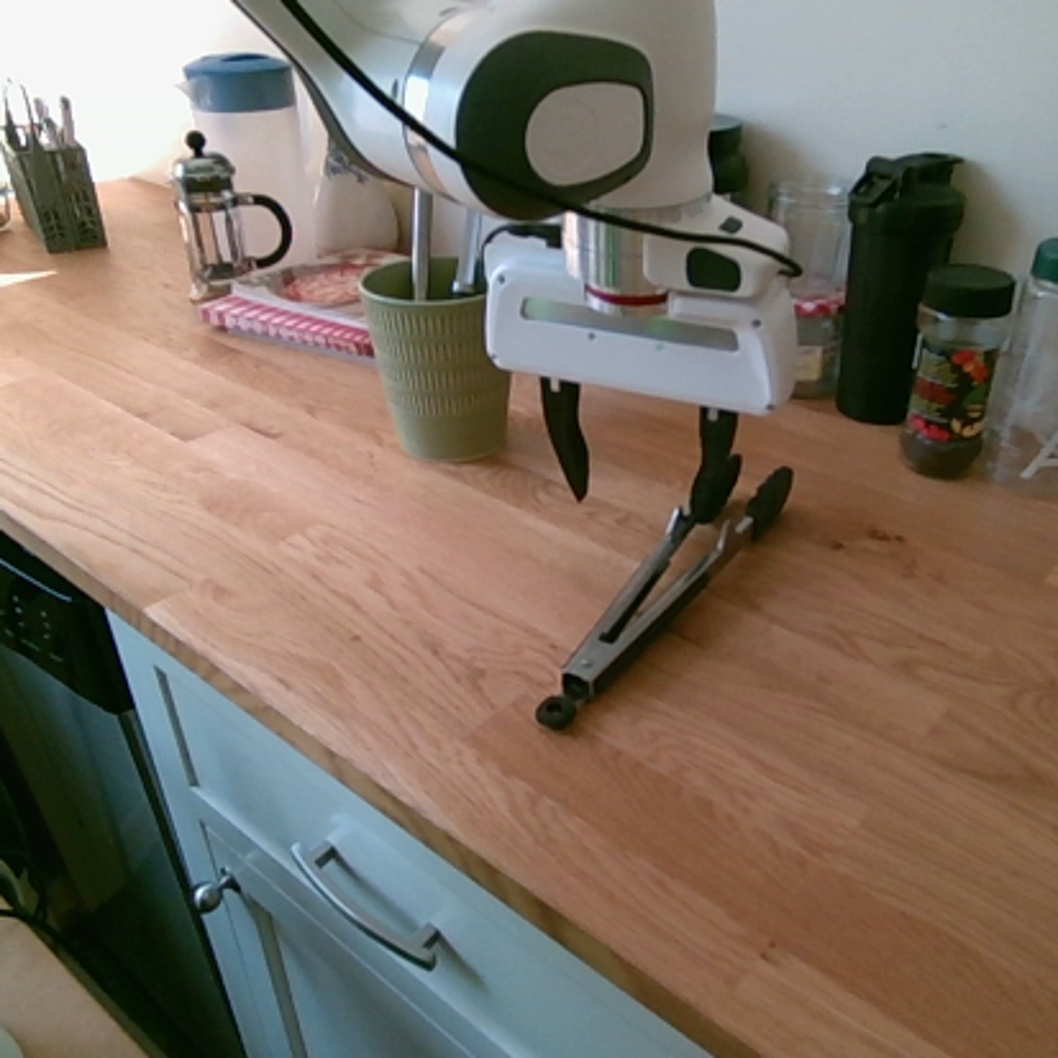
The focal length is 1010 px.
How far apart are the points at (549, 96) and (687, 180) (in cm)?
11.5
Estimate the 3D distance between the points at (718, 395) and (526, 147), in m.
0.204
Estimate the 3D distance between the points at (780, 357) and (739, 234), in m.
0.072
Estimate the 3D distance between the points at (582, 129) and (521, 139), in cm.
3.4
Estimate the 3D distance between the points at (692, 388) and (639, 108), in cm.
17.5
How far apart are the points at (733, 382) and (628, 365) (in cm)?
6.8
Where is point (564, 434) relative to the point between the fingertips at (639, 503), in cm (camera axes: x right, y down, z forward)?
-5.1, -4.6, -1.9
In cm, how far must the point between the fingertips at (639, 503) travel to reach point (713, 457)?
7.8
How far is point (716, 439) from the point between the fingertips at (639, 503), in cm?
8.9
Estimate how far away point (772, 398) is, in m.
0.597
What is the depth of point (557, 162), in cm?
47.6
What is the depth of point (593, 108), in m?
0.475
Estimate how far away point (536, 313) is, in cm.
63.7
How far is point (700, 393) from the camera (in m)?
0.616
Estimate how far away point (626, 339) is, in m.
0.617
